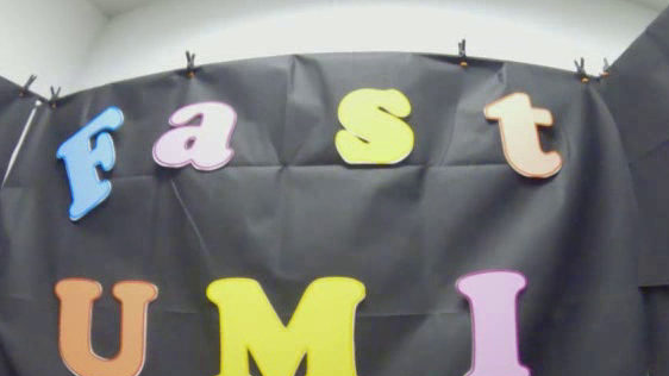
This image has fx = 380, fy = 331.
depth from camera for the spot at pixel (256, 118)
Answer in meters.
It's 1.02 m away.
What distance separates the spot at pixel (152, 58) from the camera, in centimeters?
It's 125 cm away.
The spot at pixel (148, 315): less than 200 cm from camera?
Yep.
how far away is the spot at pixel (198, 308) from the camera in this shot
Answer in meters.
Estimated at 0.82 m.
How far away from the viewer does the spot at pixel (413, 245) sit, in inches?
Looks like 33 in.
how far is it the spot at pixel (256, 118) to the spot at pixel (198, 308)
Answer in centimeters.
It's about 58 cm.
